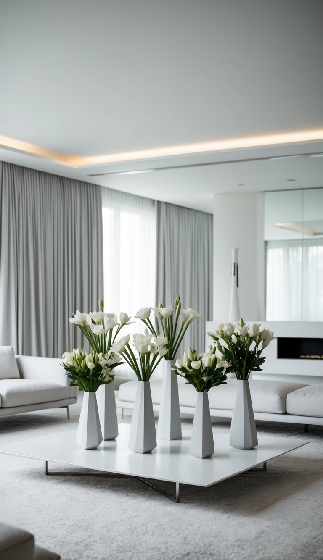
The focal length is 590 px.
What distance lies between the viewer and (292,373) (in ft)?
25.1

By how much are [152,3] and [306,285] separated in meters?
5.20

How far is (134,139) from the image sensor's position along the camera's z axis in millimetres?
6355

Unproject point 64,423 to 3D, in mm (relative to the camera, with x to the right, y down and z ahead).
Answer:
(-899, 1324, 5484)

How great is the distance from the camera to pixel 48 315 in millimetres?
7500

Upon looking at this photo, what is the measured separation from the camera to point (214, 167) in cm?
696

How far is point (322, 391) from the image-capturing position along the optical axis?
15.4ft

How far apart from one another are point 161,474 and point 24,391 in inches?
103

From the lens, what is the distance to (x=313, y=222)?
788 centimetres

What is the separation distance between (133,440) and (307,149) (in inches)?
158

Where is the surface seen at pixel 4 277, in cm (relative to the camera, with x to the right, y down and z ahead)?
(-181, -3, 686)

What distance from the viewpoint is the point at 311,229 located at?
789cm

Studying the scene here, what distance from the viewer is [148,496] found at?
3.14 m

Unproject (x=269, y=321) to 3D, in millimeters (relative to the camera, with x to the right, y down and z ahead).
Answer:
(1463, 559, 8055)

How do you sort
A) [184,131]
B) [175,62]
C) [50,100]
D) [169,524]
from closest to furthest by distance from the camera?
[169,524] < [175,62] < [50,100] < [184,131]

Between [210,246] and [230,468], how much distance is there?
853cm

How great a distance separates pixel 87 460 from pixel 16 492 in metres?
0.44

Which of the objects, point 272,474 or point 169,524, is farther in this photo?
point 272,474

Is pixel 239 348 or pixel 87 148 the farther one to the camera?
pixel 87 148

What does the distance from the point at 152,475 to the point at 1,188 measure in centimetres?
486

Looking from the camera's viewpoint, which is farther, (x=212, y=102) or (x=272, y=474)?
(x=212, y=102)

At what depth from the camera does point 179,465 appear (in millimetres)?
3018

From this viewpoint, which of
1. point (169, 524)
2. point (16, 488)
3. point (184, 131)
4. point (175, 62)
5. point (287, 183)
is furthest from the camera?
point (287, 183)
